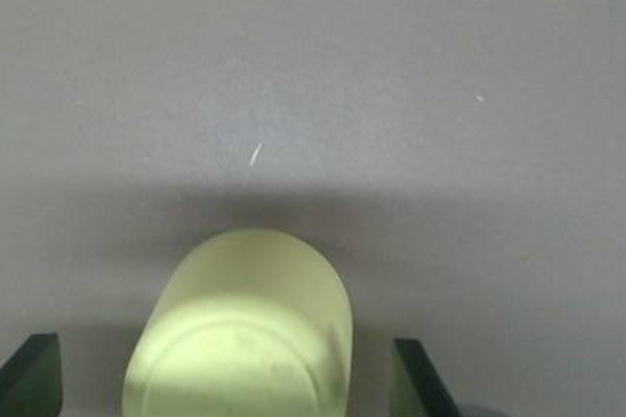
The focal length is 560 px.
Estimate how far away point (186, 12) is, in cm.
22.6
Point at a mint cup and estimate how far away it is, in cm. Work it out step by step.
Pixel: (237, 377)
Endpoints: (131, 361), (349, 361)
Size in pixels = 349 - 131 = 218 px
True size ~ 5.7 cm
Distance from the camera = focal length * true size / size in pixels = 560 * 5.7 / 218 = 14.6 cm
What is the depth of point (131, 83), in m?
0.226
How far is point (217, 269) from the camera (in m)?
0.166
